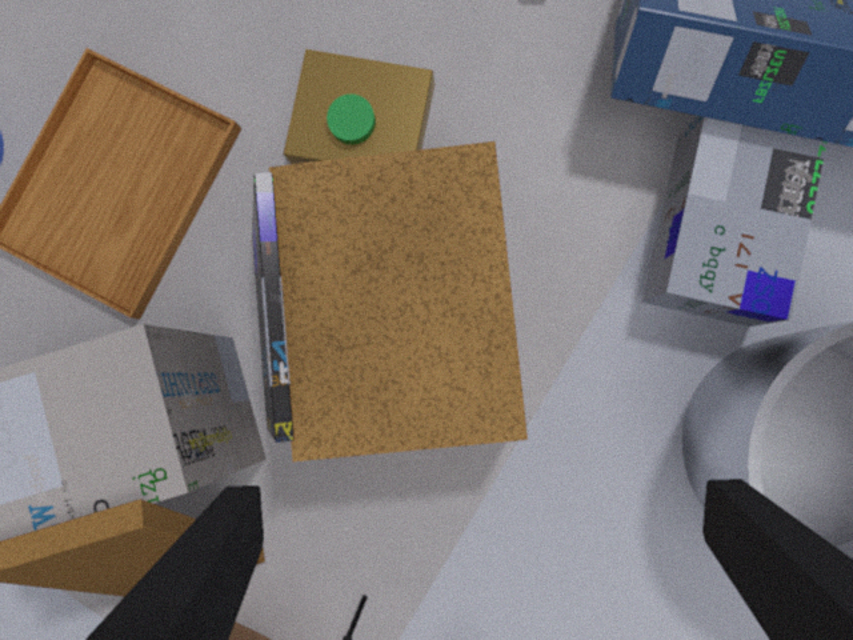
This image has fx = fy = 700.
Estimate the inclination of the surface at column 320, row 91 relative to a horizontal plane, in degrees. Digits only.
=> 0
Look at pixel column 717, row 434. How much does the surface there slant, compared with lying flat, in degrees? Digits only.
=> 88
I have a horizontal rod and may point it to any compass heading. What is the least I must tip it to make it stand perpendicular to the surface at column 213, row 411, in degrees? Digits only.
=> 0
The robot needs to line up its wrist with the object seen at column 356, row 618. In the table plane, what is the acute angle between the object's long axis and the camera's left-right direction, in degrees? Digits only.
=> 68
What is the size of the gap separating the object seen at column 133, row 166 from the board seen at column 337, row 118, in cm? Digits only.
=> 3
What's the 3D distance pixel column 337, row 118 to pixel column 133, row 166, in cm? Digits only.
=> 11
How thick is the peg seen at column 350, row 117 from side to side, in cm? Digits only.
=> 2
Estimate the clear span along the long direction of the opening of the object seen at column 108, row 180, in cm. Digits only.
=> 10
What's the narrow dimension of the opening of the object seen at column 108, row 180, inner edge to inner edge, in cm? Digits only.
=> 8
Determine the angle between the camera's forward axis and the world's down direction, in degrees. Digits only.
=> 6
